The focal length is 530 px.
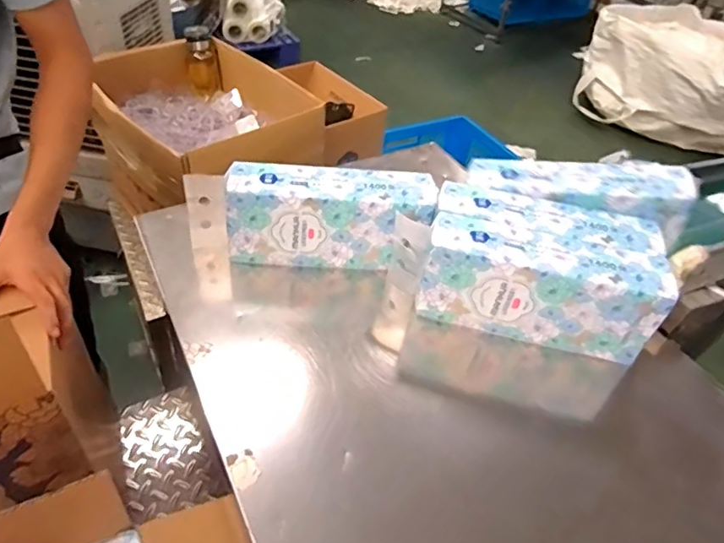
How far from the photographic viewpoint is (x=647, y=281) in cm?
78.0

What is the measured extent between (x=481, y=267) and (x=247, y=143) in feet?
1.923

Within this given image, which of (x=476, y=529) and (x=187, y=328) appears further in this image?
(x=187, y=328)

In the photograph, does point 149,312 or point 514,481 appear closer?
point 514,481

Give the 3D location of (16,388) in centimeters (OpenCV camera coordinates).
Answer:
(-35.8, 11.9, 53.8)

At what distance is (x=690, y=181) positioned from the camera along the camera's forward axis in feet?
2.878

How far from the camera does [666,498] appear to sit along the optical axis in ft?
2.433

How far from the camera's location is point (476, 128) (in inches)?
78.93

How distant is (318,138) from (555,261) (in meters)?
0.655

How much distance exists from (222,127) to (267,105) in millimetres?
186

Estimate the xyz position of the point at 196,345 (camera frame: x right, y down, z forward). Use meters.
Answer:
(-0.254, 0.111, 0.807)

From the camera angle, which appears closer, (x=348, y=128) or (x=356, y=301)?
(x=356, y=301)

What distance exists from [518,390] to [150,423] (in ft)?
2.246

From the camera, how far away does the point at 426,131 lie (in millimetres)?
2063

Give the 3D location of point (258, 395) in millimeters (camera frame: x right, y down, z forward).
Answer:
(-150, 175, 772)

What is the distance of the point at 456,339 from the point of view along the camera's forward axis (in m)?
0.912

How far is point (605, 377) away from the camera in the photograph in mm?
892

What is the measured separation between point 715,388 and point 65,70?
1.084m

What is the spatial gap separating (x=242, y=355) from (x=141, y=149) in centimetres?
59.7

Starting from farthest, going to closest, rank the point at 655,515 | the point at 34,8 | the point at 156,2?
the point at 156,2 → the point at 655,515 → the point at 34,8

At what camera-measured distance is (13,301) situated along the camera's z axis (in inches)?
25.44

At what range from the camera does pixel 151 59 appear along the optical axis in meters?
1.352

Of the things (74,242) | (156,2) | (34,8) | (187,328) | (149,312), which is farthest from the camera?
(74,242)
